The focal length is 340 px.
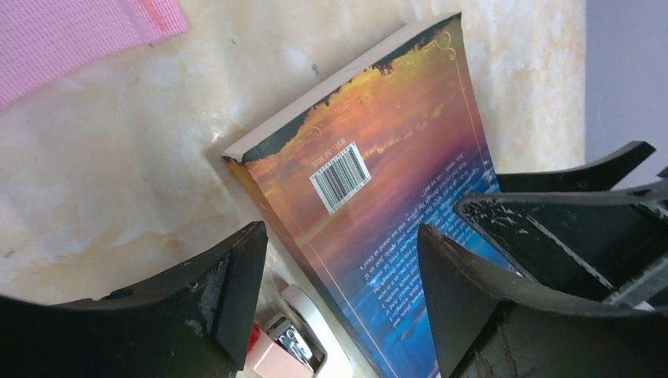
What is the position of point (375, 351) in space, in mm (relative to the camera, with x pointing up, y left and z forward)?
(-97, -21, 201)

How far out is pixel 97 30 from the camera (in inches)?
4.75

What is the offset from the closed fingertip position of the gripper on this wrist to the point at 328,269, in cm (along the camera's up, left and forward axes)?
(-2.2, 0.5, 2.3)

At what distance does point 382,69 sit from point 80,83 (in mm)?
127

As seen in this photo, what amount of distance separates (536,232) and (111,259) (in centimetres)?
19.7

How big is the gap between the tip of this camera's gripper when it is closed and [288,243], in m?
0.030

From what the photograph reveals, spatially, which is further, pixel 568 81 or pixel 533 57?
pixel 568 81

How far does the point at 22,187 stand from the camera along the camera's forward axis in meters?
0.116

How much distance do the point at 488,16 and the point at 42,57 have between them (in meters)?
0.285

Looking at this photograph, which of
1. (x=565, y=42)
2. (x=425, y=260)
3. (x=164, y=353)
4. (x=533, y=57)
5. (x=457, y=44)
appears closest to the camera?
(x=164, y=353)

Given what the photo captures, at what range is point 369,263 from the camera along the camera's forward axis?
18.8cm

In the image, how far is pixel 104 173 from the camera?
130mm

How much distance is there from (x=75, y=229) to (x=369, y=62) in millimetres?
147

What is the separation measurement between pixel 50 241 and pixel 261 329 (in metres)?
0.097

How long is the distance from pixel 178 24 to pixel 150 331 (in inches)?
4.85

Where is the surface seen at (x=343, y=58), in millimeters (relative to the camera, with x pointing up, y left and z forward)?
(73, -2, 190)

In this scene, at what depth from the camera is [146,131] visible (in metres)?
0.136

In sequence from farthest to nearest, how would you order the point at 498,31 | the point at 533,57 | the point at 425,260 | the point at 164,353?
the point at 533,57
the point at 498,31
the point at 425,260
the point at 164,353

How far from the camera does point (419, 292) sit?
0.215m

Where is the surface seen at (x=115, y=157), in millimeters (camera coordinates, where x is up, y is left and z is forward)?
(12, 87, 131)

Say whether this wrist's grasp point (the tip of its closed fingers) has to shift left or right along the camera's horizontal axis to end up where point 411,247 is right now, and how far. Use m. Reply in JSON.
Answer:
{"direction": "right", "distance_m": 0.043}

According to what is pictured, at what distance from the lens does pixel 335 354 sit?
0.180 meters

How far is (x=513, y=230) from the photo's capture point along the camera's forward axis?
179 mm

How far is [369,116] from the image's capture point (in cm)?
17.1

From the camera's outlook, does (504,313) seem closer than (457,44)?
Yes

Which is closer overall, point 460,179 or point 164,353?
point 164,353

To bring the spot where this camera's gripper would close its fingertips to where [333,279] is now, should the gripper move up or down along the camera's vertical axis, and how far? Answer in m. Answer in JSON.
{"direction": "down", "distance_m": 0.027}
